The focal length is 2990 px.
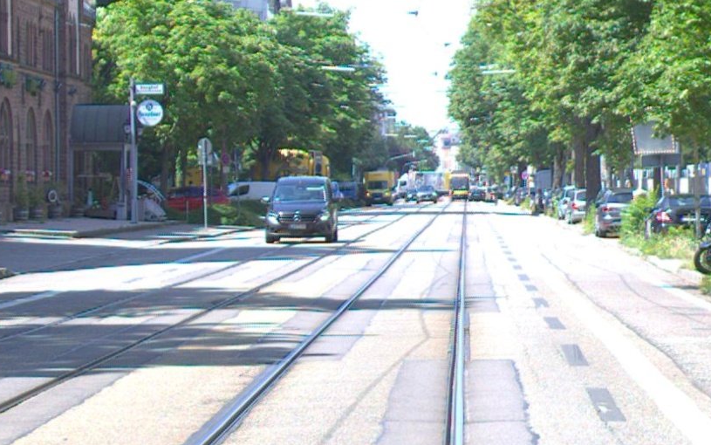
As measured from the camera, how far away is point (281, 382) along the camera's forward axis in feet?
74.3

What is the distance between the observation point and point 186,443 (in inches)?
682

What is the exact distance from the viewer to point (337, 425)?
60.6 feet

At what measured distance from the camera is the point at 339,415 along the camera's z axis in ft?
63.2

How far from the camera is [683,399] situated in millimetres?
20856

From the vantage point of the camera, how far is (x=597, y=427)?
18098 mm

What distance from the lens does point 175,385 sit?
874 inches
